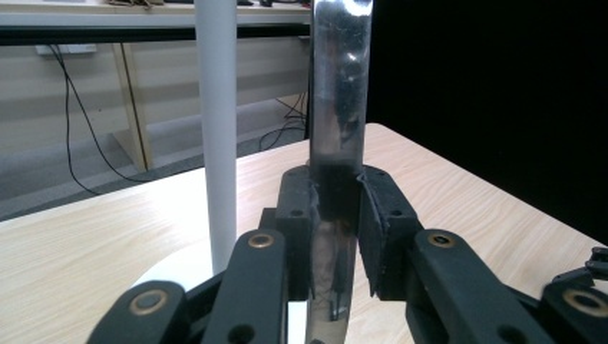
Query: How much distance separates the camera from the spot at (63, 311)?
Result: Maybe 0.295 metres.
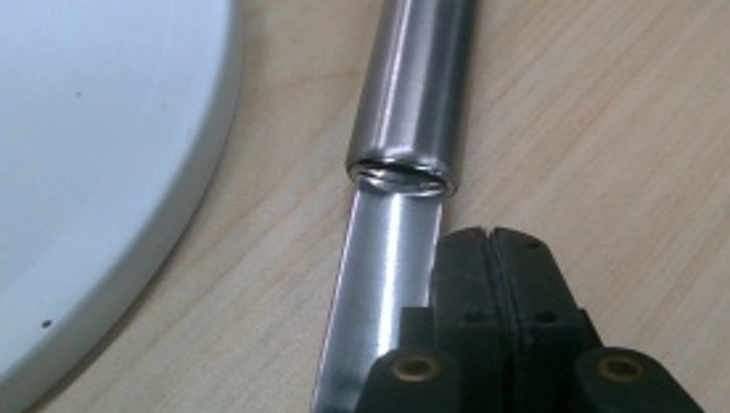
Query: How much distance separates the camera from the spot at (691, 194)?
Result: Maybe 0.126 metres.
